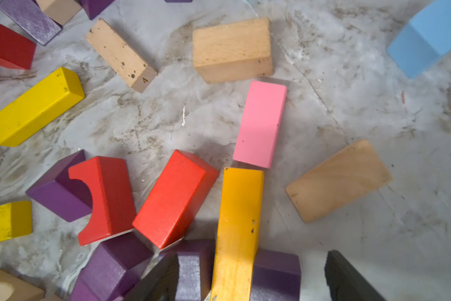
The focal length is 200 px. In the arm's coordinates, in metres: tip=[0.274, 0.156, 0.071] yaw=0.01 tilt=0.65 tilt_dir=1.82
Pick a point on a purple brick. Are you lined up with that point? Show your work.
Purple brick: pixel (275, 279)
Where the gripper would land if lowered straight down: (267, 233)
Offset right in the image ~ 0.008 m
Offset up in the image ~ -0.018 m
Image right, in the arm's axes = (cos(yaw), sin(yaw)) = (cos(0.01), sin(0.01)) = (1.000, 0.010)
Image up, in the arm's axes = (-sin(yaw), cos(yaw)) = (-0.010, 1.000)
Move = offset right * image right + offset up * image up = 0.008 * (1.000, 0.010) + (-0.018) * (-0.010, 1.000) = (0.008, -0.018) m
New position = tip + move = (0.274, 0.156) + (0.008, -0.018) = (0.282, 0.138) m
Length of the move = sqrt(0.008**2 + (-0.018)**2) = 0.01970 m
Lined up (within 0.02 m)? 0.01970 < 0.02, so yes
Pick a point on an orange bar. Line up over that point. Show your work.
Orange bar: pixel (239, 234)
Where the gripper would land if lowered straight down: (267, 233)
Offset right in the image ~ -0.018 m
Offset up in the image ~ 0.002 m
Image right, in the arm's axes = (cos(yaw), sin(yaw)) = (cos(0.01), sin(0.01)) = (1.000, 0.010)
Image up, in the arm's axes = (-sin(yaw), cos(yaw)) = (-0.010, 1.000)
Move = offset right * image right + offset up * image up = -0.018 * (1.000, 0.010) + 0.002 * (-0.010, 1.000) = (-0.018, 0.002) m
New position = tip + move = (0.274, 0.156) + (-0.018, 0.002) = (0.256, 0.158) m
Length of the move = sqrt((-0.018)**2 + 0.002**2) = 0.018 m
Lined up before moving (within 0.02 m)? 0.018 < 0.02, so yes
